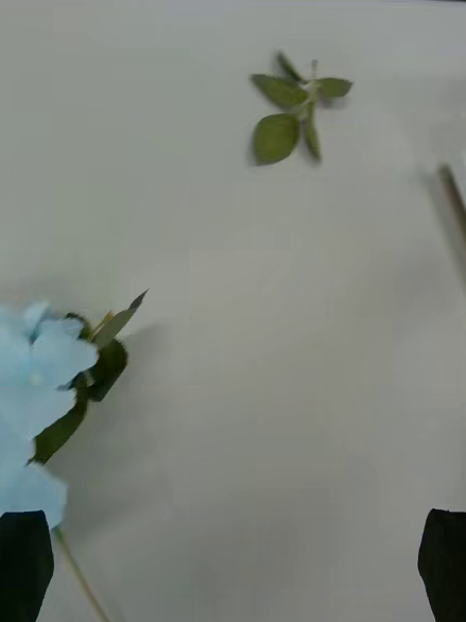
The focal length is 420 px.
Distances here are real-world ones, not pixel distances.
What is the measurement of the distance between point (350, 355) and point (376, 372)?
0.04 metres

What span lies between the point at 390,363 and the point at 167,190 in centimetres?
28.0

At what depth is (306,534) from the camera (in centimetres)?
35.2

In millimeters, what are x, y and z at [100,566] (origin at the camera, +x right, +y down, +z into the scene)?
(-90, 174, 279)

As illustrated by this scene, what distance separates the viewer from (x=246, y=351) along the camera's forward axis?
0.36m

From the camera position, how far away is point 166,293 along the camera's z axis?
13.24 inches

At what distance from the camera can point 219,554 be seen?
31.6 centimetres

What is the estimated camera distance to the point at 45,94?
322mm

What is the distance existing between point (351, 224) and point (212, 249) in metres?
0.17

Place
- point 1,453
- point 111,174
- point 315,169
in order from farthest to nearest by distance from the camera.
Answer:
point 315,169, point 111,174, point 1,453

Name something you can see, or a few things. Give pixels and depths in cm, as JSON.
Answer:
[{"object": "blue flower", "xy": [29, 402], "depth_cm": 19.7}]

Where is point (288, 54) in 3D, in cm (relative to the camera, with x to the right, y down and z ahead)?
(5.9, -27.5, 44.5)

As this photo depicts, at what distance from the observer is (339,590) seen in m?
0.36

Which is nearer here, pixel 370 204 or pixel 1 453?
pixel 1 453

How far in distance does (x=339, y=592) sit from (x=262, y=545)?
0.09 m

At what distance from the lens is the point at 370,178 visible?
0.47m

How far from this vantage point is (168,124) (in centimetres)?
36.5

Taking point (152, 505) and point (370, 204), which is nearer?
point (152, 505)
